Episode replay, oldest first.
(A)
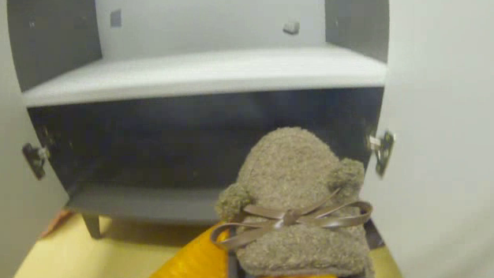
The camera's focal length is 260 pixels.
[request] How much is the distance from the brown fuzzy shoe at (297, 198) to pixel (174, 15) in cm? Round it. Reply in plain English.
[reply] My estimate is 49 cm.
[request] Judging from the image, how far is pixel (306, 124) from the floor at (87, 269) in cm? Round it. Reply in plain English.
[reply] ~57 cm
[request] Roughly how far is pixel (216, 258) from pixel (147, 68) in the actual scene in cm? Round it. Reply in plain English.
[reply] approx 34 cm
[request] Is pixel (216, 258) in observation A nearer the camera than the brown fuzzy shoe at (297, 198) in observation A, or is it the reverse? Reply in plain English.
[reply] It looks like pixel (216, 258) in observation A is nearer.
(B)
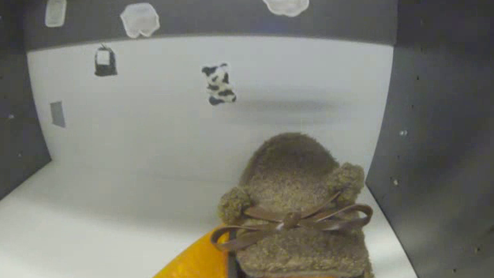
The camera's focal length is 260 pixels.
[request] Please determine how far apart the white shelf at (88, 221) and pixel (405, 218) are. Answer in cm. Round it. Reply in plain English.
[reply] Looks like 35 cm.
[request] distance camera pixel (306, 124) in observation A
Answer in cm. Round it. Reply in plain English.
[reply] Depth: 57 cm.
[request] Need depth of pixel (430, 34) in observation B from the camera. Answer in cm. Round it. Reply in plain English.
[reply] The camera is 18 cm from pixel (430, 34) in observation B.
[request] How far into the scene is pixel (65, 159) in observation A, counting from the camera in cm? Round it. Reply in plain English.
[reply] Roughly 34 cm from the viewpoint.
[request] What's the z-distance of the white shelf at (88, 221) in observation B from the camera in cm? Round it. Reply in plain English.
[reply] 25 cm.
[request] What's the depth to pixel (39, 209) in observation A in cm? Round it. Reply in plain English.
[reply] Somewhere near 25 cm.
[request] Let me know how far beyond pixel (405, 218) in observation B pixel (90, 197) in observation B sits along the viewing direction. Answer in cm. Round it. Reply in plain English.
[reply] Just about 6 cm.
